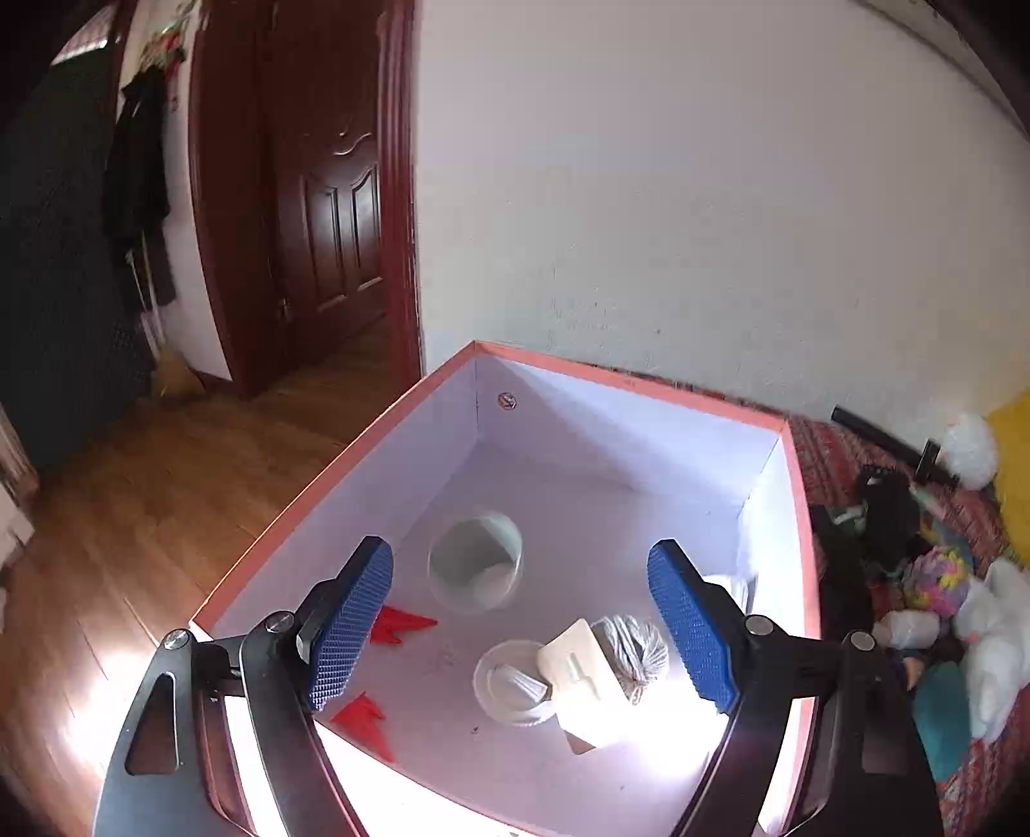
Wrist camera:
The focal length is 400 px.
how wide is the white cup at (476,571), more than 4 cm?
yep
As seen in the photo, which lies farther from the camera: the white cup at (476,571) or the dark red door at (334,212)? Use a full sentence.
From the camera's viewpoint, the farther of the white cup at (476,571) and the dark red door at (334,212) is the dark red door.
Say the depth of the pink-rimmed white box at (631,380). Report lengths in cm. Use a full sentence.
The pink-rimmed white box at (631,380) is at a depth of 36.1 cm.
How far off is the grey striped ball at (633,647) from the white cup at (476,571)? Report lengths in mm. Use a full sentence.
As the crow flies, the white cup at (476,571) to the grey striped ball at (633,647) is 153 mm.
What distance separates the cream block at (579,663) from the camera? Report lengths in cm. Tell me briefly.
The depth of the cream block at (579,663) is 22.4 cm.
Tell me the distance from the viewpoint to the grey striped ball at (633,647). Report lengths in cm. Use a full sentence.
From where the picture was taken, the grey striped ball at (633,647) is about 22.9 cm away.
